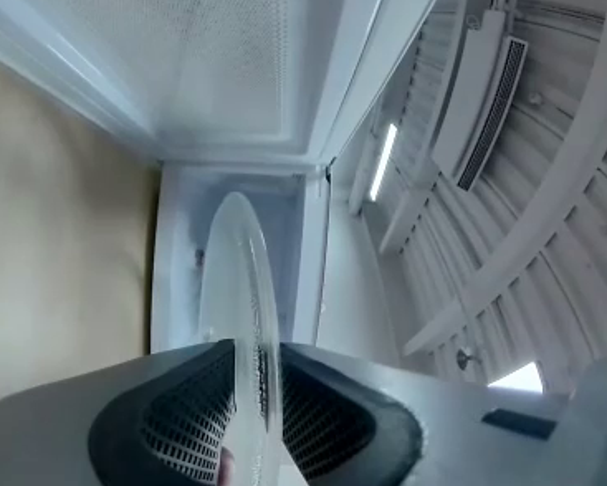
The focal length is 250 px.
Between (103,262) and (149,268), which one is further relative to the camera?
(149,268)

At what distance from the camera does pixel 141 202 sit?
293 millimetres

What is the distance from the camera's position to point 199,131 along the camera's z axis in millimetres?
236

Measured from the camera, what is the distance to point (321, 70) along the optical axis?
0.492 feet

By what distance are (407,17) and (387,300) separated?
377.8cm

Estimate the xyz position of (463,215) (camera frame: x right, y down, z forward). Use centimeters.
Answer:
(181.3, -27.7, 267.6)

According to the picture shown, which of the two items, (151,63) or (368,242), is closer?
(151,63)

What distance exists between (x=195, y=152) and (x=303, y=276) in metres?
0.217

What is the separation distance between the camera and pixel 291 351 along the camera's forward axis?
99 mm

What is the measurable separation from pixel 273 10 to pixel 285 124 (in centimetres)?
12.5

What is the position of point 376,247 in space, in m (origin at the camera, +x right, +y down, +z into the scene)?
(1.196, 0.074, 4.153)

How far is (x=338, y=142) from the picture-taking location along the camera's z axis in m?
0.251

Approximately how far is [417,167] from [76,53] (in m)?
3.537

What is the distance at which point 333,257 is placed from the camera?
12.903 ft

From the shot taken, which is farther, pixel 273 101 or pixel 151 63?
pixel 273 101

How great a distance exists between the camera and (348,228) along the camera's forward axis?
4363 mm

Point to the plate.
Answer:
(247,331)

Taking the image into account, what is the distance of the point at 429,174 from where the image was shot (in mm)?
3129
